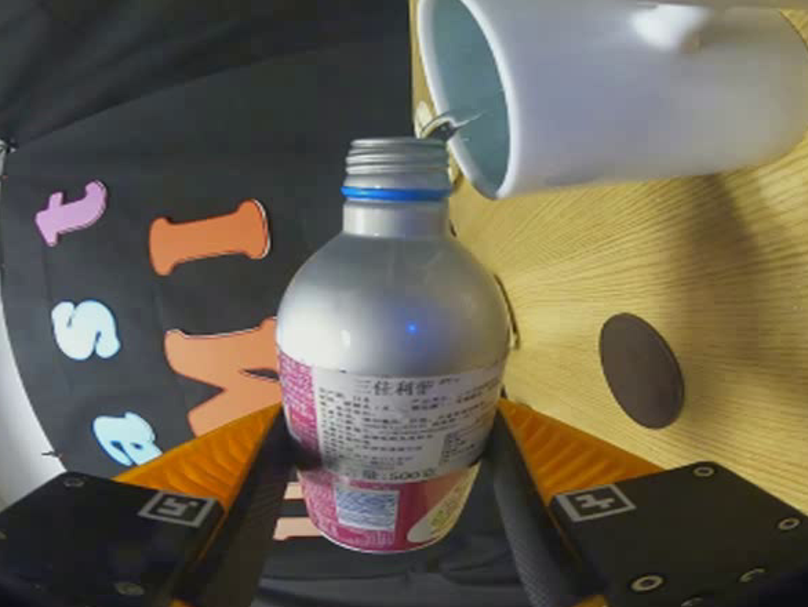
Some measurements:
[request] How far away does the round dark coaster sit from the point where this was shot?
[reply] Close to 22.5 centimetres.
[request] What's the actual width across the silver bottle?
[reply] 5.7 centimetres, roughly.
[request] Guess how far the silver bottle is from the lens.
[reply] Estimated at 9.9 centimetres.
[request] I want to know how far the white mug is from the camera.
[reply] I'd say 8.3 centimetres.
